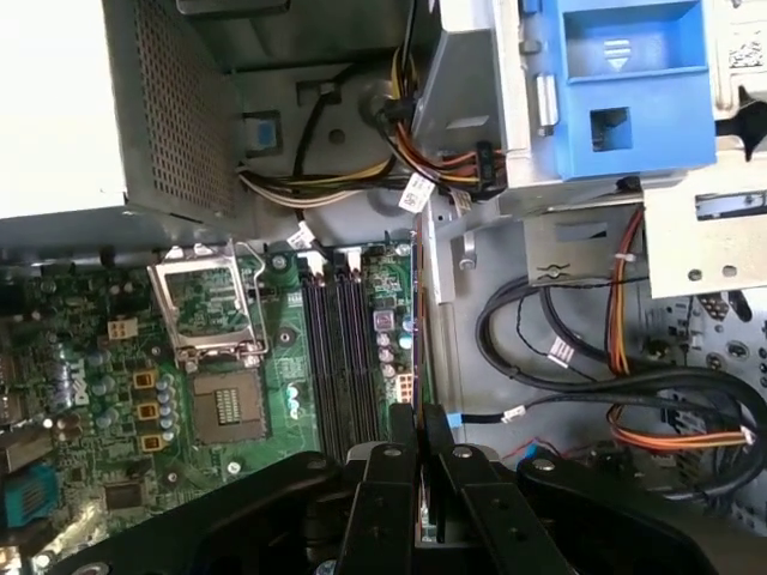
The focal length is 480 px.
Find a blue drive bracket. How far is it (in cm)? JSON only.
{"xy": [627, 62], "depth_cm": 12.6}
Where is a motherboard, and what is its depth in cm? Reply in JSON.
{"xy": [124, 425], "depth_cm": 27.2}
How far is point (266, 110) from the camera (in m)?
0.277
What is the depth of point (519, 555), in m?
0.073
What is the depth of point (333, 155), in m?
0.279
